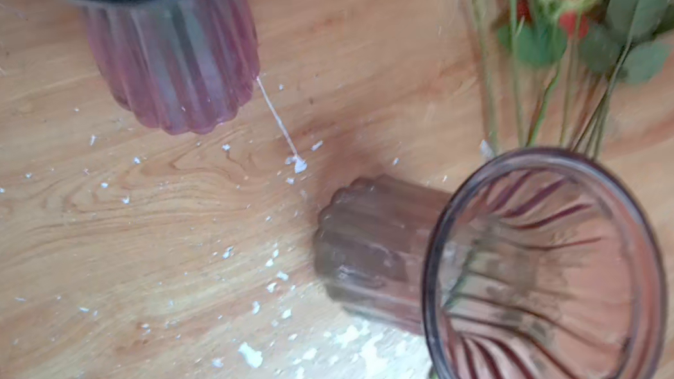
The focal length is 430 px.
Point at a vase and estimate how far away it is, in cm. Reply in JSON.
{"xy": [562, 334], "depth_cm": 17.8}
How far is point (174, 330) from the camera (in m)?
0.314
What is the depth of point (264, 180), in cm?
34.0
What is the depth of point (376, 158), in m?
0.365
